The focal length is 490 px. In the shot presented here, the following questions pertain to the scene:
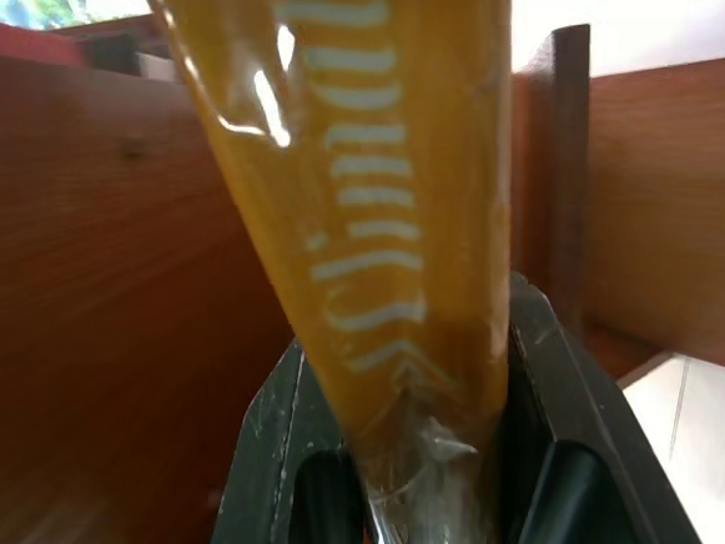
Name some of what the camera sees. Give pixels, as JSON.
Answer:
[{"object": "book", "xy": [382, 216]}]

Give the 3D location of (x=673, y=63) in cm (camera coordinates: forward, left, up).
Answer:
(26.1, -16.9, 11.4)

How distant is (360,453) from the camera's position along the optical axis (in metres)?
0.063

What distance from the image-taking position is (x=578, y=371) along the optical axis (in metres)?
0.064

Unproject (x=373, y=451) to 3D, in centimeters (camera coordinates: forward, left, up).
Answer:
(6.3, -0.1, -2.3)

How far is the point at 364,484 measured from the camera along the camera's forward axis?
0.213ft

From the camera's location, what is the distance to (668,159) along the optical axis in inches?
10.94

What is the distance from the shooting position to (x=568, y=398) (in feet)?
0.198

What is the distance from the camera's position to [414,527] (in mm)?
65

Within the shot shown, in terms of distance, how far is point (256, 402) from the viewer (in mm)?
69

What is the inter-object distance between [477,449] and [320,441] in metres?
0.020

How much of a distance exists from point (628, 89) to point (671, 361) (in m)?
0.175

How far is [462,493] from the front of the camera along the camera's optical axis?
6.3cm

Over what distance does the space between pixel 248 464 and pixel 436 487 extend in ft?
0.077

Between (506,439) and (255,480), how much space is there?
3.3 cm
